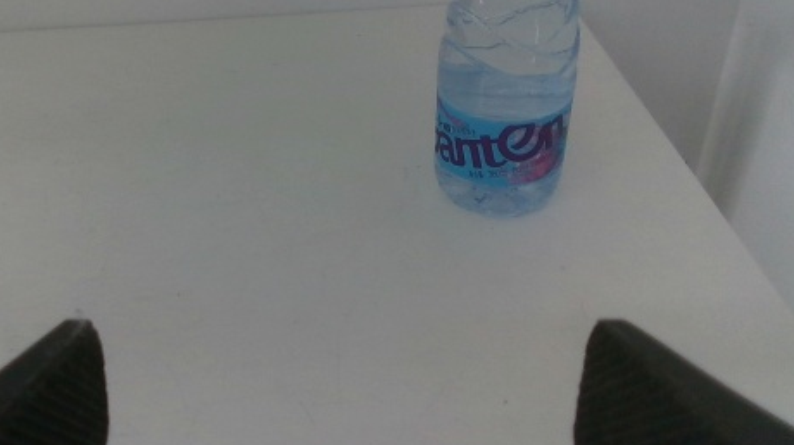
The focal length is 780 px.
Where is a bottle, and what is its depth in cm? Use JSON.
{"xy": [510, 49], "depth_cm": 35.9}
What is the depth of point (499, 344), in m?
0.336
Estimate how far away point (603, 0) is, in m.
0.639
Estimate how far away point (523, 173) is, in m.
0.388
